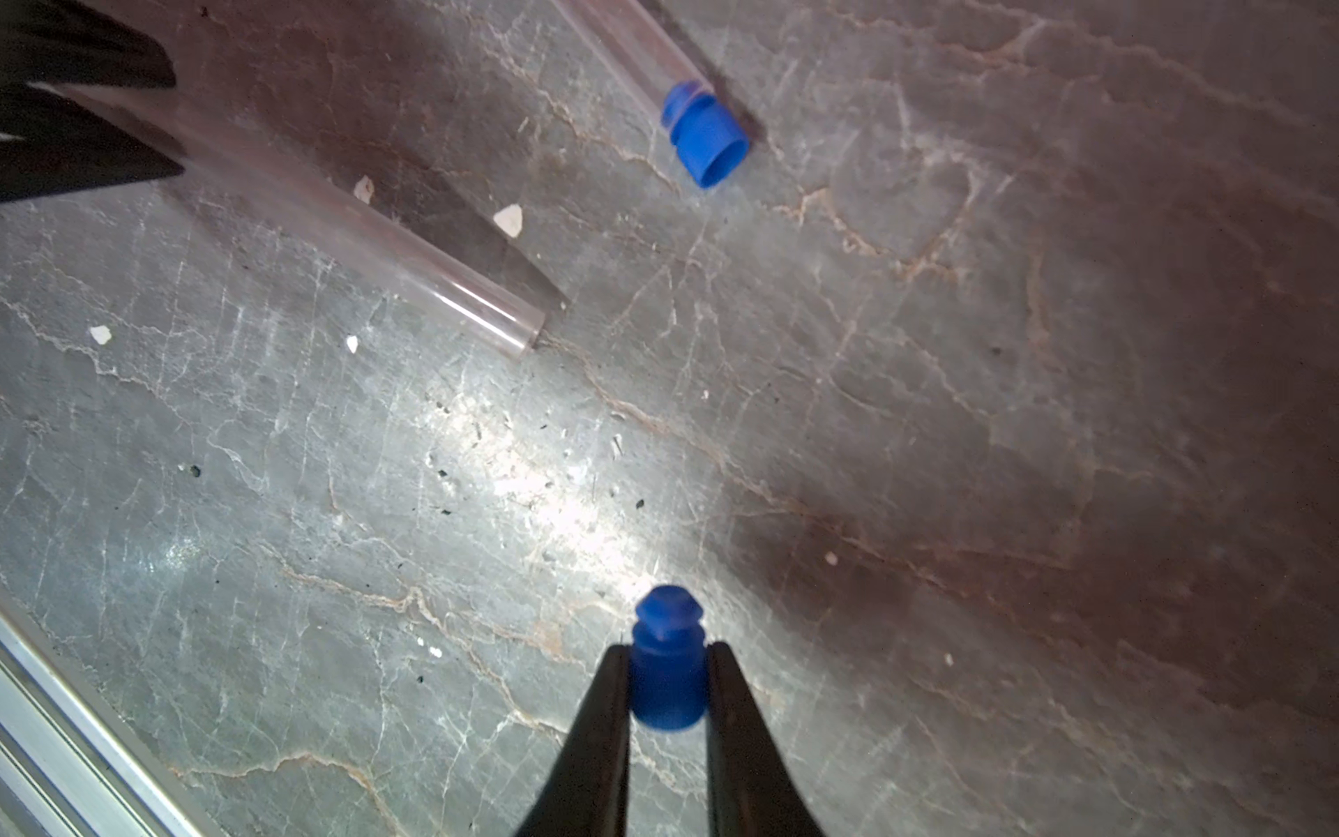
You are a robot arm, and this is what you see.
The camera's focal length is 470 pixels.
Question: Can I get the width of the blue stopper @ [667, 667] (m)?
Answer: 0.014 metres.

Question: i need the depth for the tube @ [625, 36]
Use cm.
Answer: 12.4 centimetres.

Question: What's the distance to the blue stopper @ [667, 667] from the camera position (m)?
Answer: 0.086 metres.

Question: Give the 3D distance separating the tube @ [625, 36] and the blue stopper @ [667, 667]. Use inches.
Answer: 5.6 inches.

